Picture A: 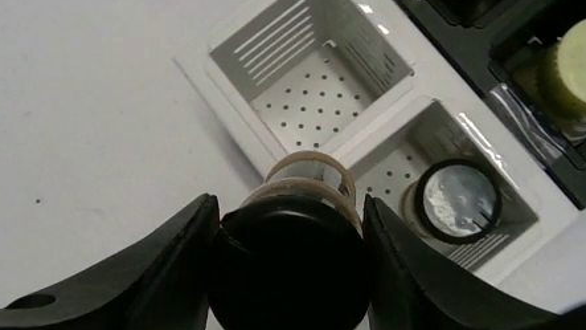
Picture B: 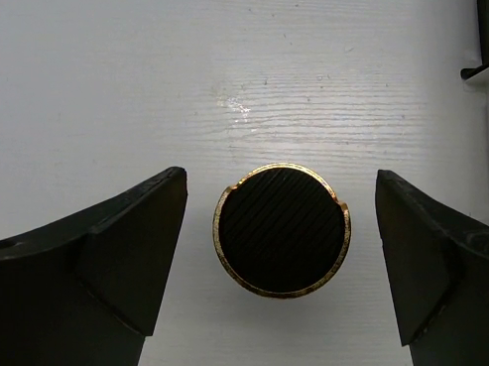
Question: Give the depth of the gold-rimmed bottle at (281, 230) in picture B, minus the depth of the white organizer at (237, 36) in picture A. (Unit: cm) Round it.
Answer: -15 cm

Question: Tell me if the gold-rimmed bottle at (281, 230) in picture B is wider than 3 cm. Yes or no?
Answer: yes

